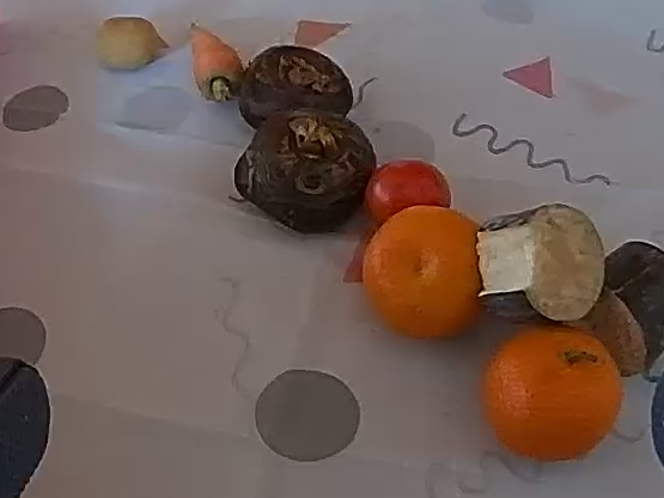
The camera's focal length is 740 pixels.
If depth is the z coordinate along the optical axis, pointing away from the lens, is the depth of the pale cut chunk located at column 542, row 263 lower than that of the small yellow fruit located at column 129, row 42? Yes.
Numbering the items starting from the image's right edge, which gets number 1, the pale cut chunk located at column 542, row 263 or the small tomato located at column 404, row 192? The pale cut chunk.
Poking the pale cut chunk located at column 542, row 263 so it drifts away from the small tomato located at column 404, row 192: right or left side, as the camera sees it? Left.
